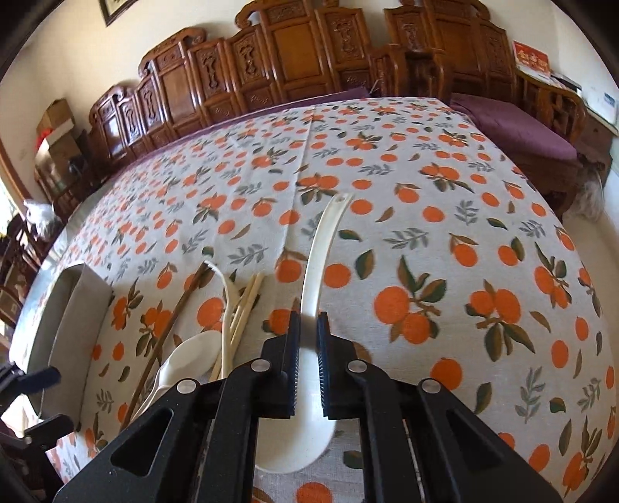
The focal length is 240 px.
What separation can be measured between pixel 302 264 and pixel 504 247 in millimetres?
173

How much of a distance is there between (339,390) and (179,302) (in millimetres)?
169

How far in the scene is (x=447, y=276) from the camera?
149 millimetres

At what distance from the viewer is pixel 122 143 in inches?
45.77

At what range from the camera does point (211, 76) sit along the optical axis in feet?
2.937

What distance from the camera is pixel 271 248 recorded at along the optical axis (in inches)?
8.04

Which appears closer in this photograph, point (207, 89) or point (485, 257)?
point (485, 257)

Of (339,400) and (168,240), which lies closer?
(339,400)

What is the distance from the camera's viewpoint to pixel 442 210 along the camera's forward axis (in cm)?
18.9

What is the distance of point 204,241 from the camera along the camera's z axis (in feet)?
0.768

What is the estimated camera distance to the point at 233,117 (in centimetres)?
104.5

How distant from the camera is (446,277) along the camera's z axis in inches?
5.89

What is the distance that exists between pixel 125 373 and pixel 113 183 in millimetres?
793

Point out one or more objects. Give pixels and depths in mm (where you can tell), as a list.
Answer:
- large white spoon [321,248]: 126 mm
- tray [74,310]
- purple cushion [518,128]
- tablecloth [426,217]: 188 mm

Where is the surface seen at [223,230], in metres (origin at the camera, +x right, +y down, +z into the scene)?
(-0.089, -0.032, 0.237)

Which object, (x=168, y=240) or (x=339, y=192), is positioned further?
(x=168, y=240)

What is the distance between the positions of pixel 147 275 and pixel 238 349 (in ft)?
0.526

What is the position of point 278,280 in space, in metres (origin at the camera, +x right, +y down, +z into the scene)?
(-0.023, 0.015, 0.181)
